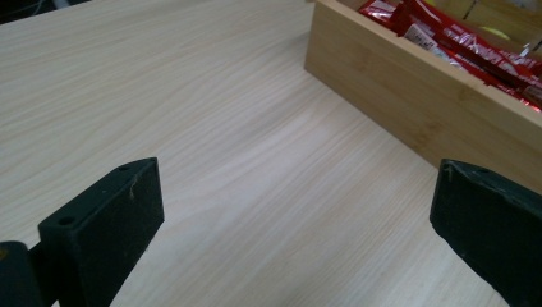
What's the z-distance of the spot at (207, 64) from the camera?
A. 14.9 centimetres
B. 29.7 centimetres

B

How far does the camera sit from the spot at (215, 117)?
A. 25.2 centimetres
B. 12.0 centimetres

A

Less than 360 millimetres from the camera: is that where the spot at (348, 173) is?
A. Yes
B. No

A

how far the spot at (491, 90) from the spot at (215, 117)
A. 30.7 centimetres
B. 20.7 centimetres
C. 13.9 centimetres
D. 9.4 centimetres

B

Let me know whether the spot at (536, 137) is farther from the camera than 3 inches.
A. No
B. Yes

B

